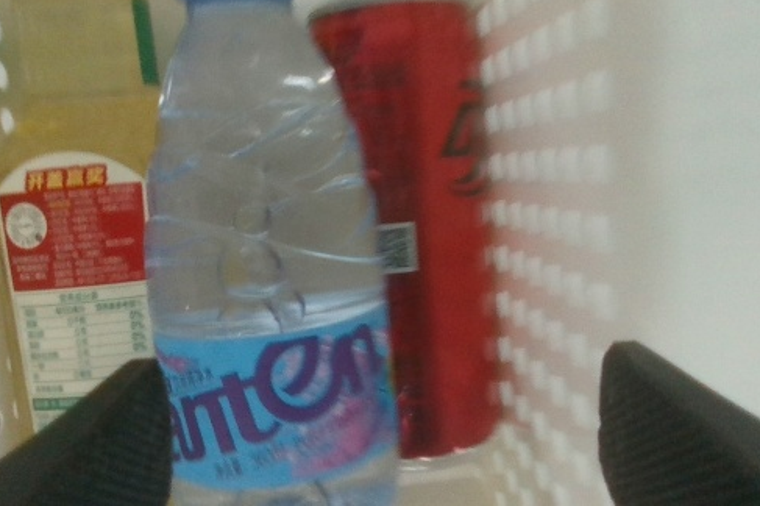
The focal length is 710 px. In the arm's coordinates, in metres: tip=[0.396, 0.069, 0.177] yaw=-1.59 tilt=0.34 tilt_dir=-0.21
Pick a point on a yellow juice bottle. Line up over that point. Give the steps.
Yellow juice bottle: pixel (72, 192)
Going straight down, the gripper lands at: (364, 331)
Error right in the image ≈ -0.091 m
Error up in the image ≈ 0.042 m
Image right, in the arm's axes = (cos(yaw), sin(yaw)) = (cos(-1.59), sin(-1.59)) = (-0.019, -1.000)
Image up, in the arm's axes = (-sin(yaw), cos(yaw)) = (1.000, -0.019)
Move = error right × image right + error up × image up = -0.091 × (-0.019, -1.000) + 0.042 × (1.000, -0.019) = (0.044, 0.090) m
Target = tip + move = (0.396, 0.069) + (0.044, 0.090) = (0.440, 0.159) m
Distance to move = √(0.044² + 0.090²) = 0.100 m
Lined up already (within 0.02 m)? 0.100 ≥ 0.02, so no
